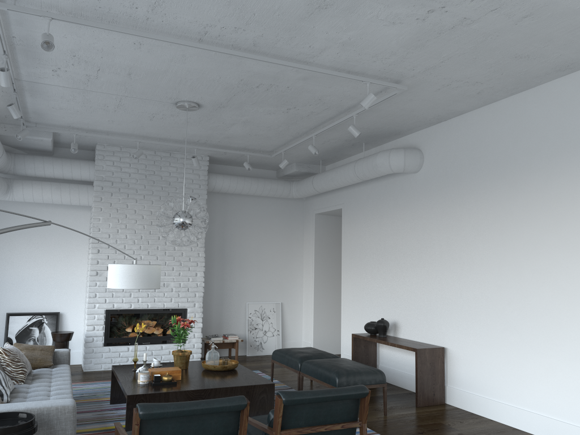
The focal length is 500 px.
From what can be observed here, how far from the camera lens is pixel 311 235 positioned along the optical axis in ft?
29.3

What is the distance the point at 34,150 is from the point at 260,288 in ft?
13.6

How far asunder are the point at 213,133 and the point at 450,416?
14.3 feet

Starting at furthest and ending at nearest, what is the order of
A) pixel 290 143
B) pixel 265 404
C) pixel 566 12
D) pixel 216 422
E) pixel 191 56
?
pixel 290 143, pixel 265 404, pixel 191 56, pixel 566 12, pixel 216 422

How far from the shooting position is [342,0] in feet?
10.9

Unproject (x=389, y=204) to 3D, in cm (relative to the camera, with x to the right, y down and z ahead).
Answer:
(135, -18, 682)

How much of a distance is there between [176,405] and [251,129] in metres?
4.23

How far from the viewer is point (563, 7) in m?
3.35

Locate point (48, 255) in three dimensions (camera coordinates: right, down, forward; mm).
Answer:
(-3561, 555, 7404)

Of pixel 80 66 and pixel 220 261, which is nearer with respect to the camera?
pixel 80 66

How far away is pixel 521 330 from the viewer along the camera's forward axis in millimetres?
4757

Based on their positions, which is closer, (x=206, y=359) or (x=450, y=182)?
(x=206, y=359)

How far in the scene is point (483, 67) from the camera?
4365mm

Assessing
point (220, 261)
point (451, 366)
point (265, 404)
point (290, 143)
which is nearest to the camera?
point (265, 404)

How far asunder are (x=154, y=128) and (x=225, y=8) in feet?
10.7

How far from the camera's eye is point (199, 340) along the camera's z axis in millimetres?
7620

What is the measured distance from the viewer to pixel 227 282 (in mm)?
8489

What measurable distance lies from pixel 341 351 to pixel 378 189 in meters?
2.58

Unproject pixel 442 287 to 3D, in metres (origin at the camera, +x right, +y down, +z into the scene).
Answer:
(1.75, 0.81, 5.79)

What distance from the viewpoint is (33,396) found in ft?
13.2

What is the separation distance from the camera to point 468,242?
5457 millimetres

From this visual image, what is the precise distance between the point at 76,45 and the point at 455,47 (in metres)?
3.05
